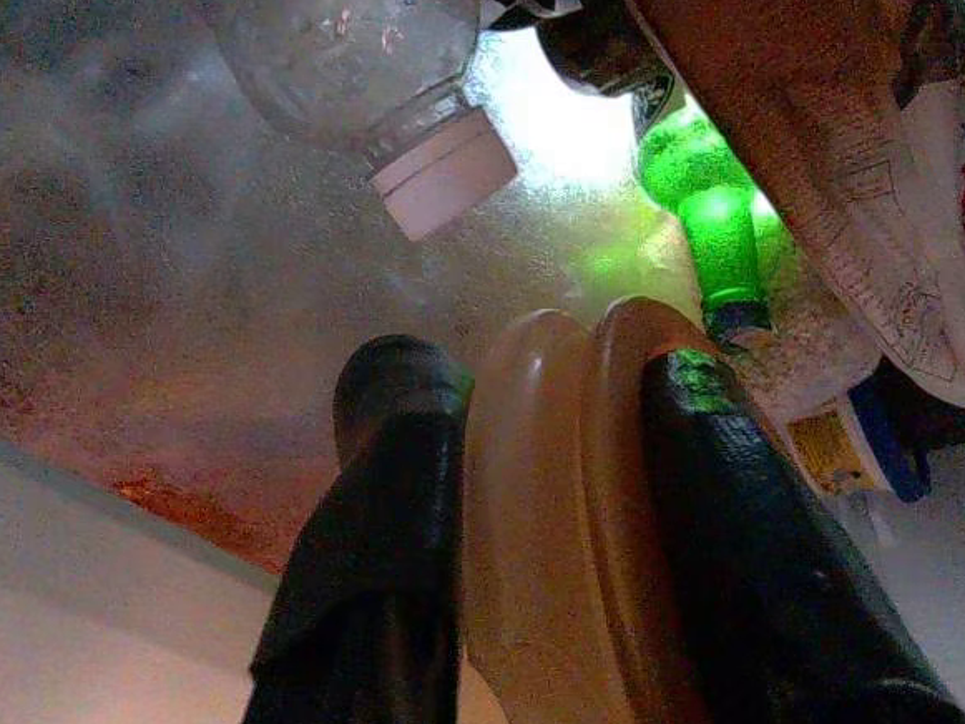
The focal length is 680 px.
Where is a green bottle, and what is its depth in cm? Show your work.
Position in the image: (695, 178)
Opposite edges: (669, 117), (765, 334)
Size in pixels = sqrt((765 - 669)^2 + (334 - 117)^2) = 237 px
Physical size ≈ 11.3 cm
Depth = focal length * physical size / size in pixels = 680 * 11.3 / 237 = 32.4 cm
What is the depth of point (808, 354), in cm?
31.7
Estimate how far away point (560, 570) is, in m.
0.065
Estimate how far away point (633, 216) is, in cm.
33.8
